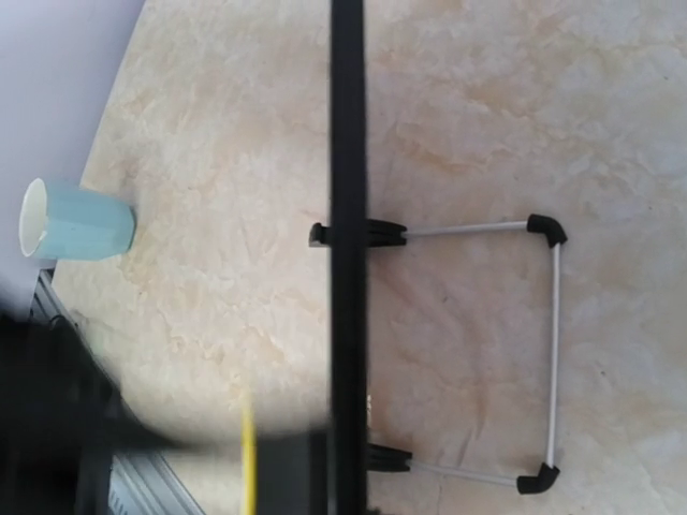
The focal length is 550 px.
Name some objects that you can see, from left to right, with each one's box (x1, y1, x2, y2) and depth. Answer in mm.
- light blue cup: [19, 179, 135, 261], 512 mm
- black metal folding stand: [309, 215, 568, 495], 352 mm

